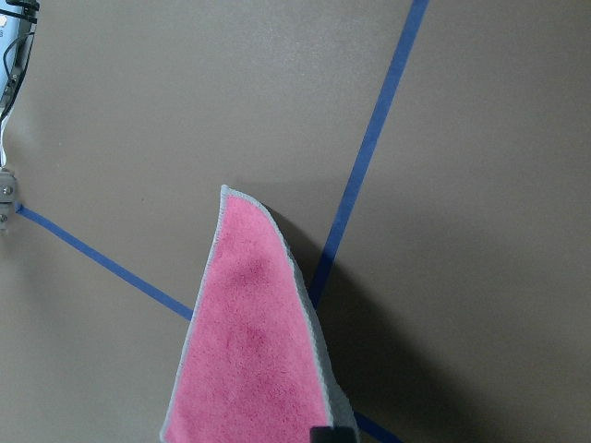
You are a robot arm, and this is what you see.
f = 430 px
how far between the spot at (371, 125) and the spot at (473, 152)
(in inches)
2.7
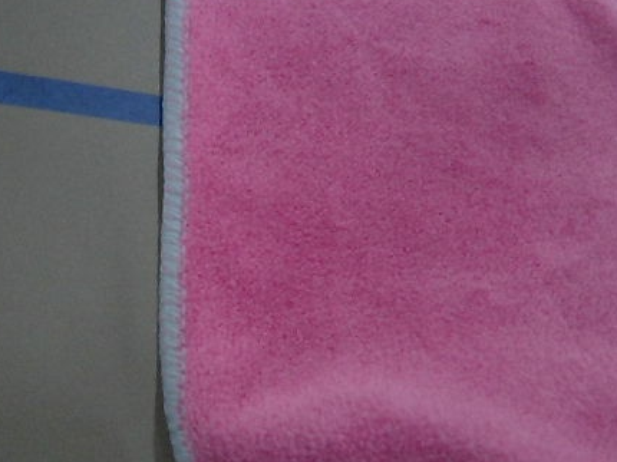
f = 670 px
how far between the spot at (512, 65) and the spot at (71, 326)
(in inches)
7.4
